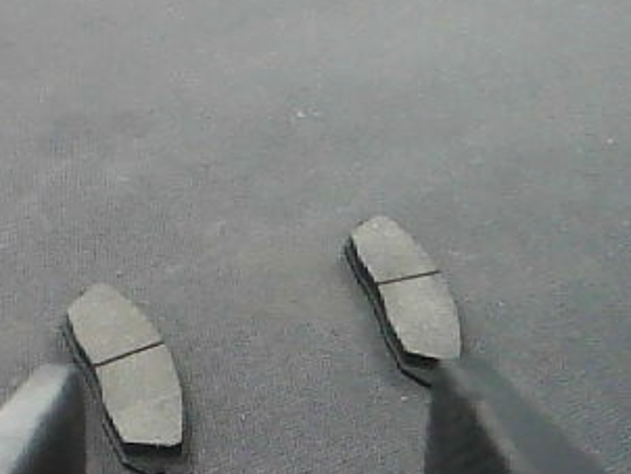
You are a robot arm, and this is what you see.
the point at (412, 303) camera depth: 18.8 inches
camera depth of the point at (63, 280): 19.6 inches
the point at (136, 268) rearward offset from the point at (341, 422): 2.7 inches
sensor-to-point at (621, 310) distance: 19.6 inches
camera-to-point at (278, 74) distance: 25.8 inches
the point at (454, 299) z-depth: 19.7 inches
